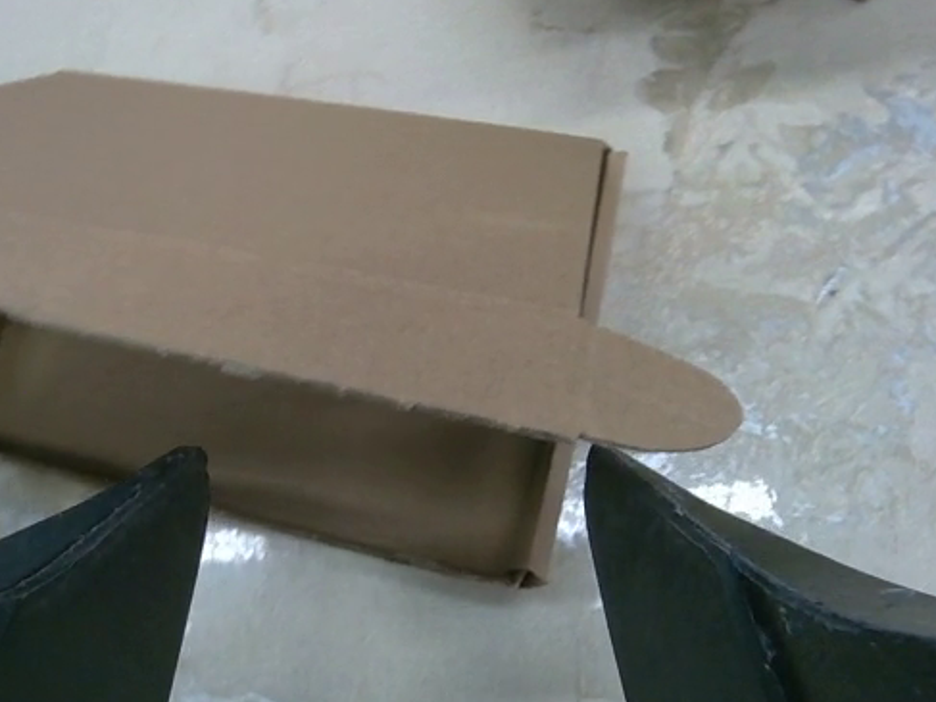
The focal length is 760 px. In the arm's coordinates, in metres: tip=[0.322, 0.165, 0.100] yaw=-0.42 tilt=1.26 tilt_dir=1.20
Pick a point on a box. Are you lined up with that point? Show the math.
Box: pixel (356, 431)
Going straight down, the gripper lands at: (438, 535)
Error right in the image ~ -0.026 m
Error up in the image ~ 0.033 m
Image right, in the arm's axes = (cos(yaw), sin(yaw)) = (cos(-0.42), sin(-0.42)) = (0.913, -0.408)
Image up, in the arm's axes = (-sin(yaw), cos(yaw)) = (0.408, 0.913)
Move = error right * image right + error up * image up = -0.026 * (0.913, -0.408) + 0.033 * (0.408, 0.913) = (-0.010, 0.041) m
Goal = tip + move = (0.322, 0.165) + (-0.010, 0.041) = (0.312, 0.206) m
Length of the move = sqrt((-0.010)**2 + 0.041**2) = 0.042 m
Lined up (within 0.02 m)? 0.042 >= 0.02, so no
